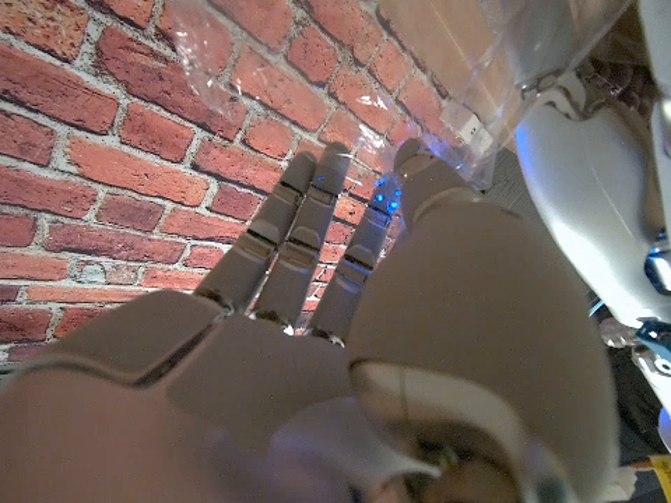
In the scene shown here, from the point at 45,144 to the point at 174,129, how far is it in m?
0.147

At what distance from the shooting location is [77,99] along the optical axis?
394mm

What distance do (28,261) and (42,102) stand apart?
24.5 cm

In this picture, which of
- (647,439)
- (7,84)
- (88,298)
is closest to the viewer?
(7,84)

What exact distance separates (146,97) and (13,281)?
356mm

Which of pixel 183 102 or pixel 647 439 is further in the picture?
pixel 647 439

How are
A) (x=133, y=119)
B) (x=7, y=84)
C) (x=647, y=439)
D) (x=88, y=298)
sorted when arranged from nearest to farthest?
1. (x=7, y=84)
2. (x=133, y=119)
3. (x=88, y=298)
4. (x=647, y=439)

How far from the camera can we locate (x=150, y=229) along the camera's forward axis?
21.74 inches

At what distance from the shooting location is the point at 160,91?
0.429 metres

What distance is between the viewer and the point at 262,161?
569mm

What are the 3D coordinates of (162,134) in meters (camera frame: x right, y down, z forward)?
(-0.248, -0.155, 0.464)

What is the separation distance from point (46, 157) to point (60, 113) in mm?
60

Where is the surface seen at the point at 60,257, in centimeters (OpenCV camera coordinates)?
(-43.7, 1.0, 51.4)

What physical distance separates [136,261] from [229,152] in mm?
261

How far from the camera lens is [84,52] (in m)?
0.371

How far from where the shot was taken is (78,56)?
370 mm

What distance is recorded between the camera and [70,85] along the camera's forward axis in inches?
15.07

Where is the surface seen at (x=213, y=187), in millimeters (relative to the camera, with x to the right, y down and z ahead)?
(-213, -102, 558)

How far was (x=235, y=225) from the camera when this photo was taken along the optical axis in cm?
63.6

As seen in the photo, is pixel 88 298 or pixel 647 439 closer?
pixel 88 298

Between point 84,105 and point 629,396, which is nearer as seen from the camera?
point 84,105

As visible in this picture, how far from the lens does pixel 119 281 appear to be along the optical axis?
0.598 m

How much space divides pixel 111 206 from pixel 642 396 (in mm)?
1305
